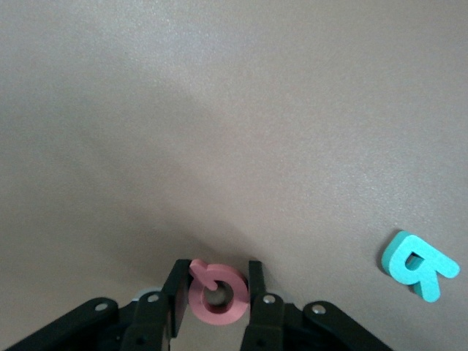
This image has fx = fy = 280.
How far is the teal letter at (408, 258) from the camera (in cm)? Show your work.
Physical size ≈ 3.0 cm
Endpoints: (388, 245), (437, 279)
Size in pixels = sqrt((437 - 388)^2 + (279 - 245)^2) = 60 px
Distance from the camera = focal length * physical size / size in pixels = 280 * 3.0 / 60 = 14.0 cm
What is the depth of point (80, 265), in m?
0.158
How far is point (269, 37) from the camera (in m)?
0.143
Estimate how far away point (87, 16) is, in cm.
14.3
